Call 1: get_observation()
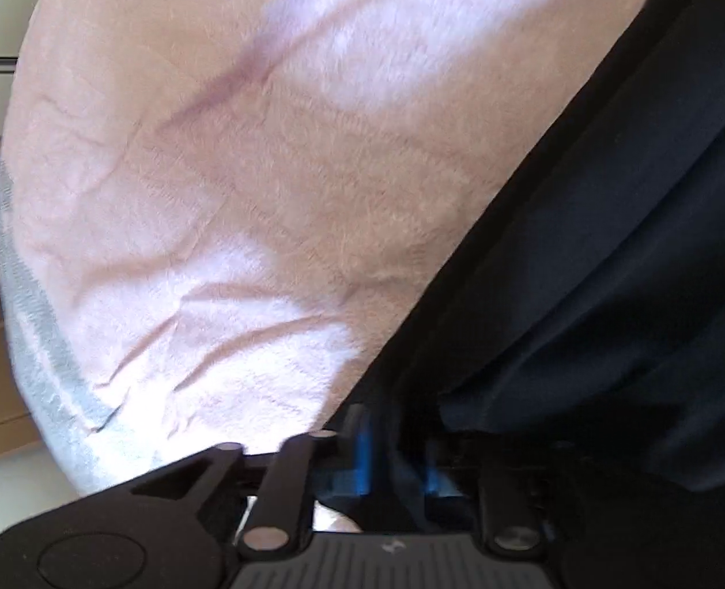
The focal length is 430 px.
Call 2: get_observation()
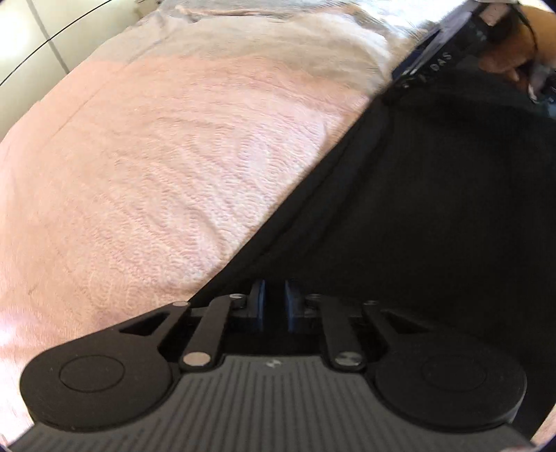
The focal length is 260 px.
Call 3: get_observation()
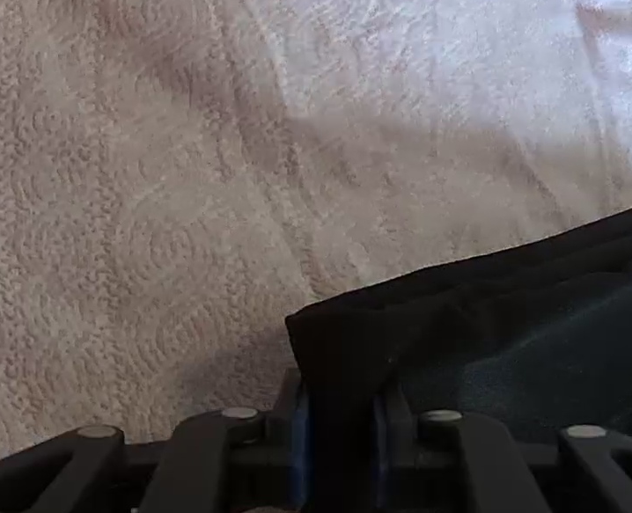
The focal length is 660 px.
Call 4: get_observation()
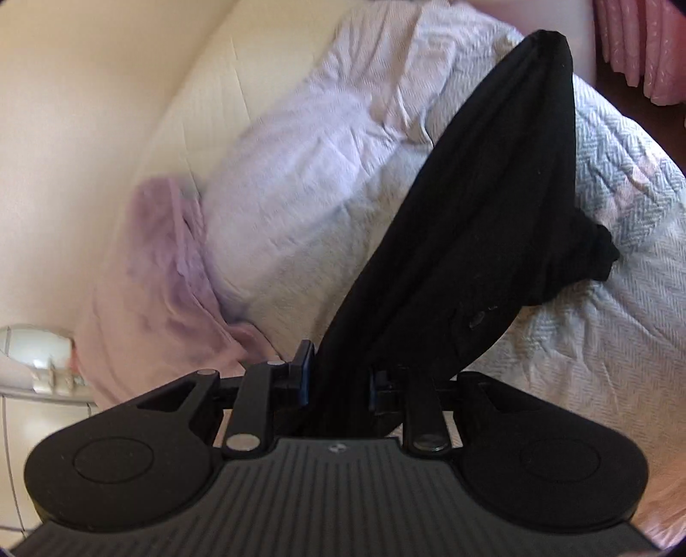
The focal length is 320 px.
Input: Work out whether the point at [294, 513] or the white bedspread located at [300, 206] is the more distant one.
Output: white bedspread located at [300, 206]
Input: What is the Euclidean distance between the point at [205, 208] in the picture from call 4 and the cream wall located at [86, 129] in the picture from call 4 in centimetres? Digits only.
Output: 41.8
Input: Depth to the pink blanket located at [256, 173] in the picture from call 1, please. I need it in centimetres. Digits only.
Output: 20.1
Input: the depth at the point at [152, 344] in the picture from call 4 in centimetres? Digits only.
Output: 48.6
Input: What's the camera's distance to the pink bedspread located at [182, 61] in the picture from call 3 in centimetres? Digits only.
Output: 21.1
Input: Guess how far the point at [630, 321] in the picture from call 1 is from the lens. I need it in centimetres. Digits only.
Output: 12.2
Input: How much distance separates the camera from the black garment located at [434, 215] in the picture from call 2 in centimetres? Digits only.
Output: 14.9
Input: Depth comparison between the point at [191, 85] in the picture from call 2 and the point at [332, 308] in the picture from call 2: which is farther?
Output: point at [191, 85] in the picture from call 2
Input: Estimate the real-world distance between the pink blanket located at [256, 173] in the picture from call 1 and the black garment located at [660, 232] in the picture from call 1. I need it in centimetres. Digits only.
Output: 17.5
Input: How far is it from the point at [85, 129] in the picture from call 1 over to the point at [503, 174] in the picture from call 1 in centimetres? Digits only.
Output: 35.0
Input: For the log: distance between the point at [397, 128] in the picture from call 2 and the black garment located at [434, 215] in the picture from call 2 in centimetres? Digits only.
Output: 8.5
